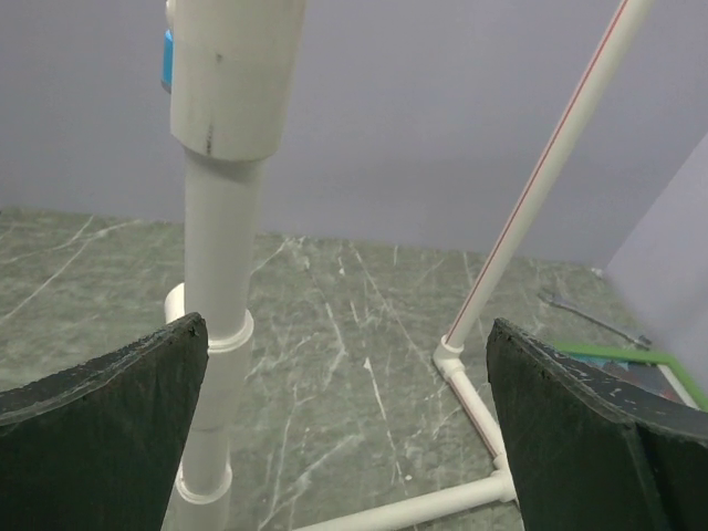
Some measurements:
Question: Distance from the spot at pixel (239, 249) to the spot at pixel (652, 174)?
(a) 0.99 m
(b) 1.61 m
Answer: (a) 0.99 m

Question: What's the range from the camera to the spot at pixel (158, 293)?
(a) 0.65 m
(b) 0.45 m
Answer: (a) 0.65 m

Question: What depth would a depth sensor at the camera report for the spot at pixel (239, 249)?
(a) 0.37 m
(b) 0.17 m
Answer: (b) 0.17 m

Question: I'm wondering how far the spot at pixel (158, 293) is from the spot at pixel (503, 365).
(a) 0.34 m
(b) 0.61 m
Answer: (b) 0.61 m

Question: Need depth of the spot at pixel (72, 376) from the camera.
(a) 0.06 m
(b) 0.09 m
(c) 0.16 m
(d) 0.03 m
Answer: (b) 0.09 m

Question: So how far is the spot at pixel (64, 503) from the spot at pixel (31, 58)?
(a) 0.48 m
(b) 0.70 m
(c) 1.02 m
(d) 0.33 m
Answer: (b) 0.70 m

